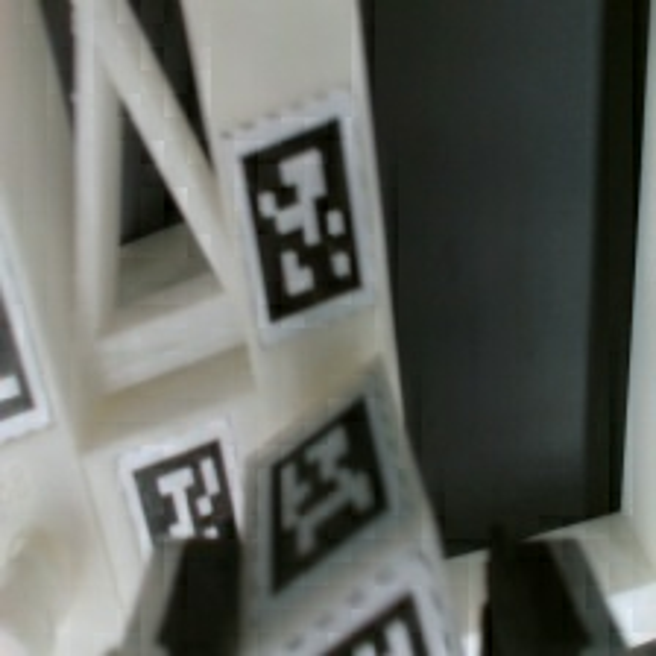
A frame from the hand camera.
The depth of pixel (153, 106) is 103 millimeters.
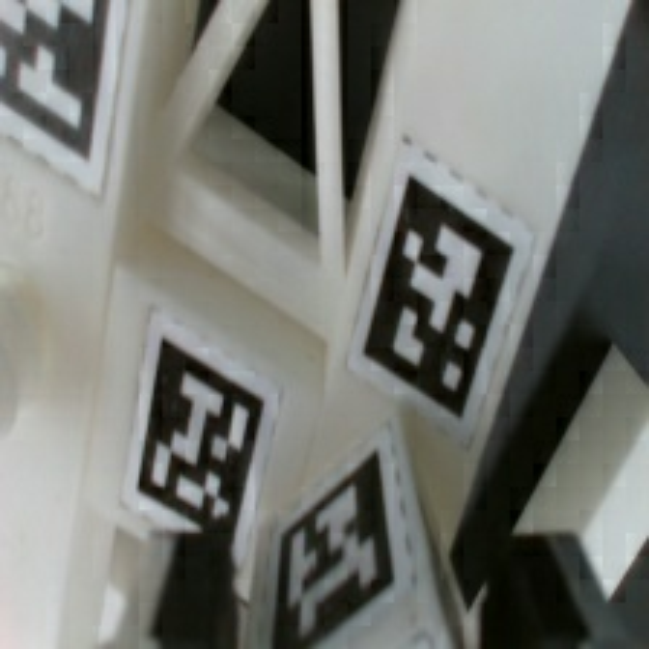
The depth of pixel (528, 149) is 75 millimeters.
